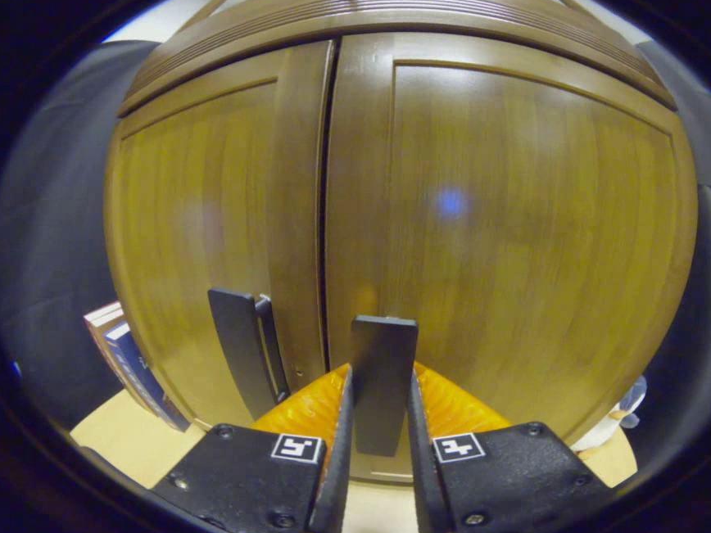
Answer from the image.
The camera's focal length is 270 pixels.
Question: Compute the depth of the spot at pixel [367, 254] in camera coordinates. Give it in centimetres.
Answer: 14.0 cm.

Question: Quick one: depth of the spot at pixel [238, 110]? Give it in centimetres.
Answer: 13.1 cm.

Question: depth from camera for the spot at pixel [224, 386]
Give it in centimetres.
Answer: 21.9 cm.

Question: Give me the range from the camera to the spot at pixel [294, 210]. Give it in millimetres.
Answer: 142 mm.

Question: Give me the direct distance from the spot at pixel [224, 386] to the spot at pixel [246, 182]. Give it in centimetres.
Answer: 22.2 cm.

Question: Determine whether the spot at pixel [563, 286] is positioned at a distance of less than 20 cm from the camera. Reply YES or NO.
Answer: YES.

